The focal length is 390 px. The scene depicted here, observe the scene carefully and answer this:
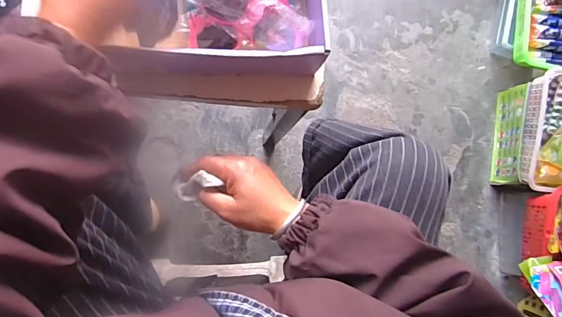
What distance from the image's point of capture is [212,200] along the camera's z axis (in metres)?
0.420

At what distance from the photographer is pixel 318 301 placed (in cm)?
30.3

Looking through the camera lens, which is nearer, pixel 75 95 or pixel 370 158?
pixel 75 95

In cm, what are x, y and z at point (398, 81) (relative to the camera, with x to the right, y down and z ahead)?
(29.3, -19.0, 95.4)

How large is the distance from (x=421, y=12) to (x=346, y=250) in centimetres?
81.0

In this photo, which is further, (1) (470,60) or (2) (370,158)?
(1) (470,60)

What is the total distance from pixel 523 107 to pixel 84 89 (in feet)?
2.994

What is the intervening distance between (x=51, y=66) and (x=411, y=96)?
0.836 meters

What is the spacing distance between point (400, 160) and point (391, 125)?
51.3 cm

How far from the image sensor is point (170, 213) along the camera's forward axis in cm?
85.5

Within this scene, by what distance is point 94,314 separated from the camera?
429 millimetres

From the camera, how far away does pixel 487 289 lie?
1.126 ft

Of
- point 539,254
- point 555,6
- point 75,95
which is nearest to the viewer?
point 75,95

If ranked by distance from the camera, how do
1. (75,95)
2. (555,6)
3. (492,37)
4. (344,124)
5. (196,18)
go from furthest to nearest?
(492,37)
(555,6)
(344,124)
(196,18)
(75,95)

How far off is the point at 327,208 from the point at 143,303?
0.249 metres

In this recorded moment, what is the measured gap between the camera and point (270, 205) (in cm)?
41.4

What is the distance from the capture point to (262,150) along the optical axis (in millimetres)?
888

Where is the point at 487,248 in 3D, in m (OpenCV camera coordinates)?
(0.525, 0.229, 0.934)

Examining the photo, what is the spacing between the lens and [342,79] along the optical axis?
932 millimetres

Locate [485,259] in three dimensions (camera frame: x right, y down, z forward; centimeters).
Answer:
(51.9, 25.6, 93.2)

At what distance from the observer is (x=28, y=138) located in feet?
0.873

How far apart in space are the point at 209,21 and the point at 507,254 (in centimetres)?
89.3

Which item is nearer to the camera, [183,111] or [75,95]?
[75,95]
